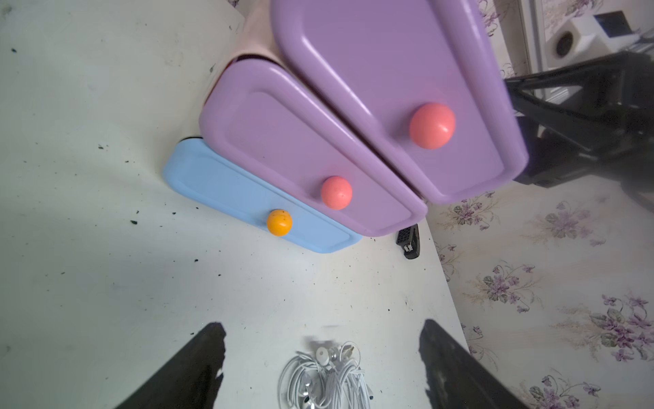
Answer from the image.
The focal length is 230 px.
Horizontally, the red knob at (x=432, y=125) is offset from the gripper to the right.
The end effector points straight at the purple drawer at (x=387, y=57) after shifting 3.2 centimeters right and 9.6 centimeters up.
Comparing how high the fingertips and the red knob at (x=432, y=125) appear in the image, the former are lower.
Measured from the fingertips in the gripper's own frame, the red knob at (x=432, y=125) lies 6.0 centimeters right, 6.6 centimeters up and 6.8 centimeters forward.
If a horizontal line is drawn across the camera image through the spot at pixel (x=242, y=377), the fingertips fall above it.
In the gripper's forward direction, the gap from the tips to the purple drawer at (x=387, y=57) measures 7.0 centimeters.
